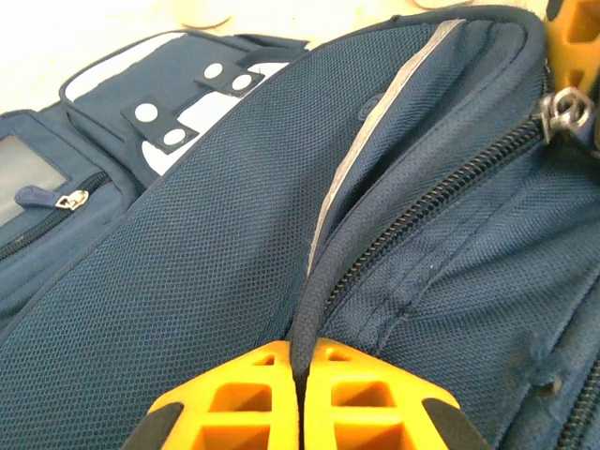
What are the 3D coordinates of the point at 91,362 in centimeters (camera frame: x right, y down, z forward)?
(-5.9, 4.0, 10.5)

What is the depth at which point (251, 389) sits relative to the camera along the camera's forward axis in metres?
0.072

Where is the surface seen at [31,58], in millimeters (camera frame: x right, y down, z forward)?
(-332, -208, 456)

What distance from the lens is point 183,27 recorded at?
487 mm

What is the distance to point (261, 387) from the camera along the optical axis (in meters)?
0.071

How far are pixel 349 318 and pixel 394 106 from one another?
0.194ft

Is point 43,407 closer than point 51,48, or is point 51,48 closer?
point 43,407

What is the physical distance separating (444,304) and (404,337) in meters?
0.015

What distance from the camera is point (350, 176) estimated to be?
97mm

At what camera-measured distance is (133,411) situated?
0.337 feet

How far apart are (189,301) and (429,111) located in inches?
3.58

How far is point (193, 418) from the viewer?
0.193ft

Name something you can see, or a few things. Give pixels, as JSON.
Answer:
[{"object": "zip", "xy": [440, 197]}]

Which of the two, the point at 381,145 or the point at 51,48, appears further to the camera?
the point at 51,48

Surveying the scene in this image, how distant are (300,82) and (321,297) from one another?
9.2 centimetres

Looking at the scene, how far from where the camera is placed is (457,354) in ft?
0.318

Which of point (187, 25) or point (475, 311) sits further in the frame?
point (187, 25)

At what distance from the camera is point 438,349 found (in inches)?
3.86
